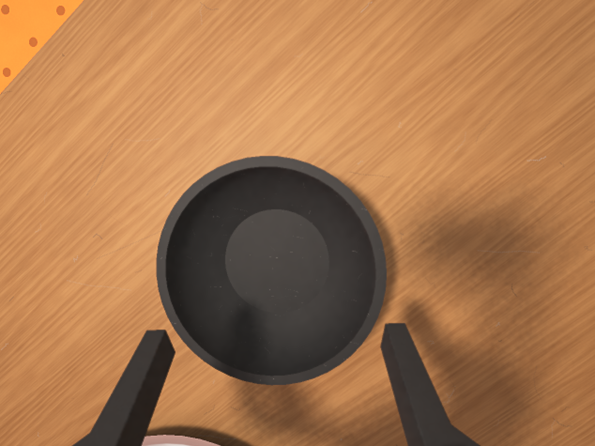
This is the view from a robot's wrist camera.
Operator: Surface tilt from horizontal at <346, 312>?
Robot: 53°
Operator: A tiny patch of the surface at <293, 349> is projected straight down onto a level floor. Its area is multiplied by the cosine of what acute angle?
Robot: 54°
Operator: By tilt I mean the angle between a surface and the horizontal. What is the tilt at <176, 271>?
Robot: 71°
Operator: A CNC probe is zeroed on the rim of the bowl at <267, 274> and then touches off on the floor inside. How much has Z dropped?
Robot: 2.8 centimetres
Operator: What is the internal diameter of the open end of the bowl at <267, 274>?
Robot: 10.2 centimetres
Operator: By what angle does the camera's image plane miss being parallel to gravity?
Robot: 83°
